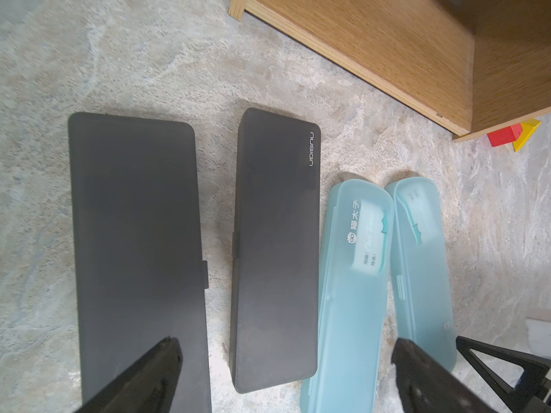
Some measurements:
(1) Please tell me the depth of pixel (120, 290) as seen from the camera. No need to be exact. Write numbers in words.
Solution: Fourteen centimetres.
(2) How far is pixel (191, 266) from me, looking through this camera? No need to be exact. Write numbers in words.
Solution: Fifteen centimetres.
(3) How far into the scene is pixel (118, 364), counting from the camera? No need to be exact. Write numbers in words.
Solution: Fourteen centimetres.
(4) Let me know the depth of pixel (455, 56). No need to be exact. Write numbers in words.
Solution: Twenty-eight centimetres.
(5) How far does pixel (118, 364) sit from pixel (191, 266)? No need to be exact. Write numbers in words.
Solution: Six centimetres.
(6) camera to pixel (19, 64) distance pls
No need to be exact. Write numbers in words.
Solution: Fifteen centimetres.
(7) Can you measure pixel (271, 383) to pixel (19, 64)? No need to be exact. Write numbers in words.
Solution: Twenty-five centimetres.
